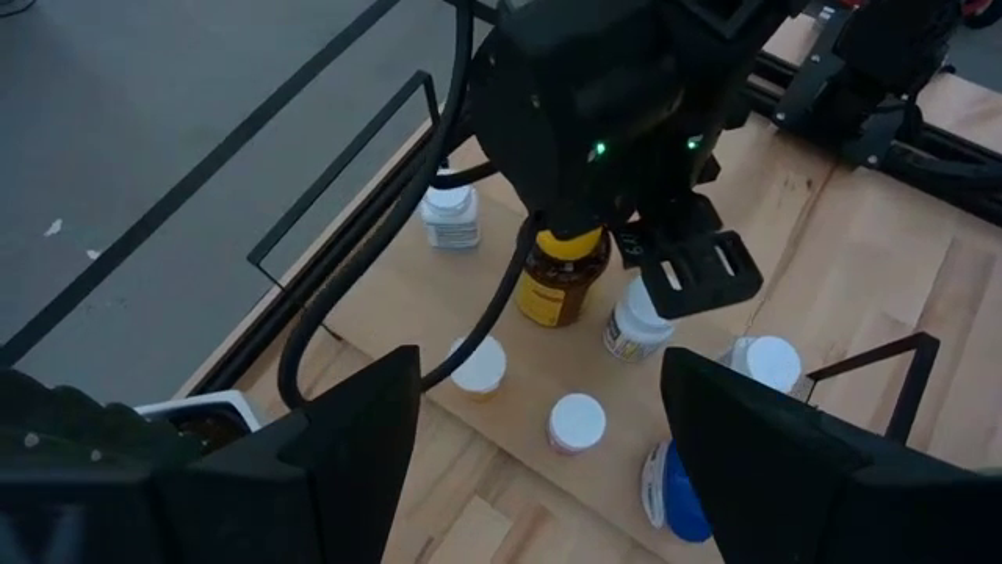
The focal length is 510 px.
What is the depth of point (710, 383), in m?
0.088
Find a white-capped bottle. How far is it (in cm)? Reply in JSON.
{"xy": [450, 206], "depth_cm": 42.3}
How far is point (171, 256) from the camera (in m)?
1.500
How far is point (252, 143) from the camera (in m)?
1.647
